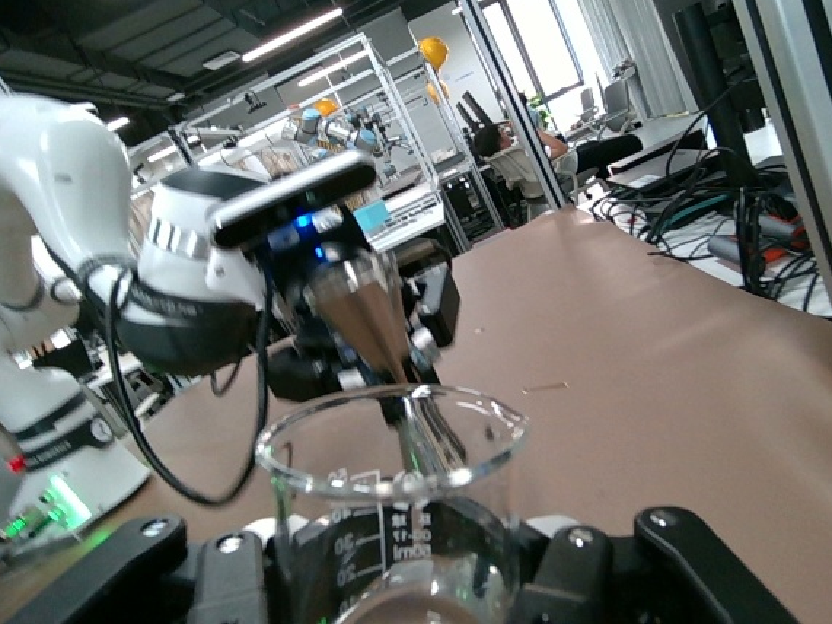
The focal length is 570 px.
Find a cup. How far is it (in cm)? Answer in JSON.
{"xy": [420, 564], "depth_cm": 9.4}
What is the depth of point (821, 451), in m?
0.389
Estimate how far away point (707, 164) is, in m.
1.117
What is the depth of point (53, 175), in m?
0.534
